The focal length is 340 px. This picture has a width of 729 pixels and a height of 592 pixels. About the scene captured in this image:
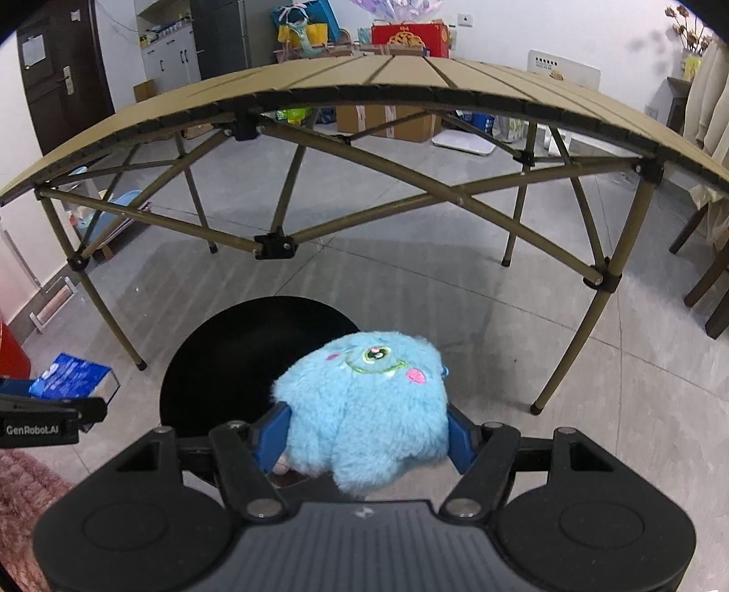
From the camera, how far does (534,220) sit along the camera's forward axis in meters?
0.994

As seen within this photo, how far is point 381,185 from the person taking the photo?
1.159m

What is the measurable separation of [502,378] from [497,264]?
1.171ft

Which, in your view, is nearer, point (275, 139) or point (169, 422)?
point (169, 422)

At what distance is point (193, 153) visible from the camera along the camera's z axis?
29.3 cm

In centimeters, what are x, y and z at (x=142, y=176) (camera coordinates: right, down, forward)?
(-134.6, -92.3, 156.7)

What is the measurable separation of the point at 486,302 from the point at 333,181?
0.788 metres

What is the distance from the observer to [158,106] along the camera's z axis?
29.8 cm

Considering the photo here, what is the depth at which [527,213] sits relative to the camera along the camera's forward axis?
3.374ft

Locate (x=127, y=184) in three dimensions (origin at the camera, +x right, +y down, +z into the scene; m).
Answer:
(-1.421, -0.861, 1.518)

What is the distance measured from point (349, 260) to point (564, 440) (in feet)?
2.683

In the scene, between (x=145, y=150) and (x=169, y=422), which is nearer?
(x=169, y=422)

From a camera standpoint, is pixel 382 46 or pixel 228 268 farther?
pixel 382 46

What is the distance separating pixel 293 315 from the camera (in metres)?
0.385

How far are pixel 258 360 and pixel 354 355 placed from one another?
318mm

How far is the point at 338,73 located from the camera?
25.1cm

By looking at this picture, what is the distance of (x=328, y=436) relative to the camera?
0.121 meters
